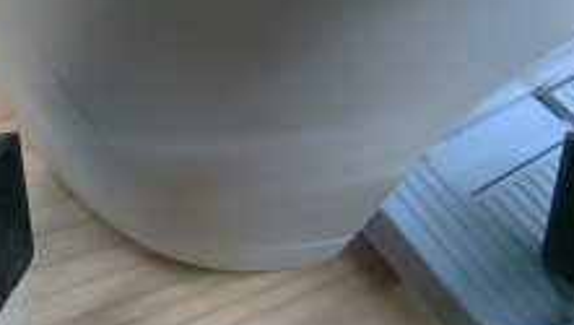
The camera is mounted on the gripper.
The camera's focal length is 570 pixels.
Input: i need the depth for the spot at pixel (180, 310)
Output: 110 mm
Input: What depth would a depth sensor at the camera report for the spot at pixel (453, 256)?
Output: 92 mm
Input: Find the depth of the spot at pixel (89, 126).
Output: 79 mm
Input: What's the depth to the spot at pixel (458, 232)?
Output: 95 mm
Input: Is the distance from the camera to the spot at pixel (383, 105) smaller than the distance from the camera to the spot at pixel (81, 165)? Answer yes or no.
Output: Yes
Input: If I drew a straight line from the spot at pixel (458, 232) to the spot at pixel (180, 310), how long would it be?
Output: 53 mm
